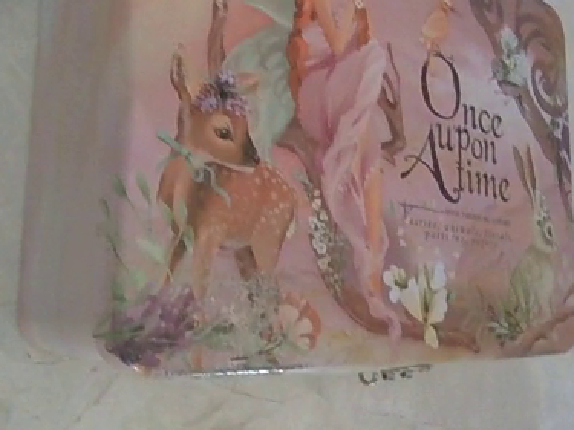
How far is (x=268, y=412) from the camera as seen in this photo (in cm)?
27.2

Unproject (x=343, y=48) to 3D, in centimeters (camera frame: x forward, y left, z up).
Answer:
(20.8, -1.9, 5.7)

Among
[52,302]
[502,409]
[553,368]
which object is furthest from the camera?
[553,368]

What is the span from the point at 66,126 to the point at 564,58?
254 mm

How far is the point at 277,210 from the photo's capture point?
18.1 centimetres

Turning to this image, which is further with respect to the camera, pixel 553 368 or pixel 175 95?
pixel 553 368

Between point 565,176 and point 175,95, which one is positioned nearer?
point 175,95

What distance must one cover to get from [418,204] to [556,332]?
4.42 inches

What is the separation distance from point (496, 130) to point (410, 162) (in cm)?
6.3

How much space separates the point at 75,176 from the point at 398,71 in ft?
0.40

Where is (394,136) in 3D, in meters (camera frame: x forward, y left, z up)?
(0.221, -0.039, 0.028)

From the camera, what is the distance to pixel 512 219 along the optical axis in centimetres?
26.5

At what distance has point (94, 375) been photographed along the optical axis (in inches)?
8.80

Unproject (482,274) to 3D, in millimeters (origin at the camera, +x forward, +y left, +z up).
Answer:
(246, -81, -25)

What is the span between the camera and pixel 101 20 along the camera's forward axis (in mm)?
166

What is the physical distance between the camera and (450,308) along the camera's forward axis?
0.751ft

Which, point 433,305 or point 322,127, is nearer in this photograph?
point 322,127

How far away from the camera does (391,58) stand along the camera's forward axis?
22.4 cm

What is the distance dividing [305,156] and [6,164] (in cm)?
10.8

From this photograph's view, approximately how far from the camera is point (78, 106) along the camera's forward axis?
17.7 cm

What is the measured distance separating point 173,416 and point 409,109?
15.4 cm

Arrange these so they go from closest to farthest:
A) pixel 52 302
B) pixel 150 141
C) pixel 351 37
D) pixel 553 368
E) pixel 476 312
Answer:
pixel 150 141 < pixel 52 302 < pixel 351 37 < pixel 476 312 < pixel 553 368

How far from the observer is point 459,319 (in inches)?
9.11
